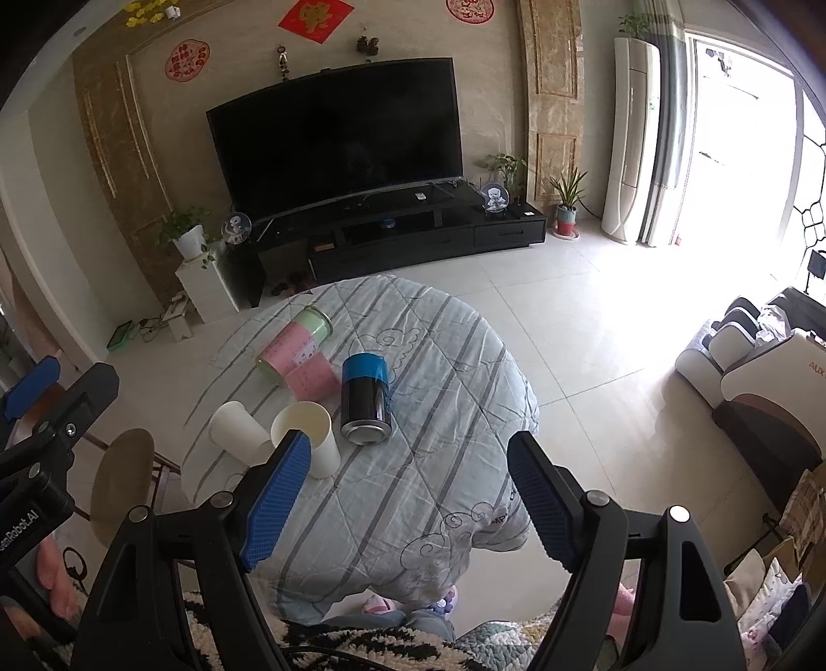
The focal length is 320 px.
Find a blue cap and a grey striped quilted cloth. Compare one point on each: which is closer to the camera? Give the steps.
Blue cap: at (365, 364), depth ≈ 42.4 cm
Grey striped quilted cloth: at (394, 525), depth ≈ 32.8 cm
Comparison: 32.8 < 42.4
Closer: grey striped quilted cloth
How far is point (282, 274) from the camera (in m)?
2.130
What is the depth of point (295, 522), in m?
0.334
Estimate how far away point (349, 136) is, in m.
1.476
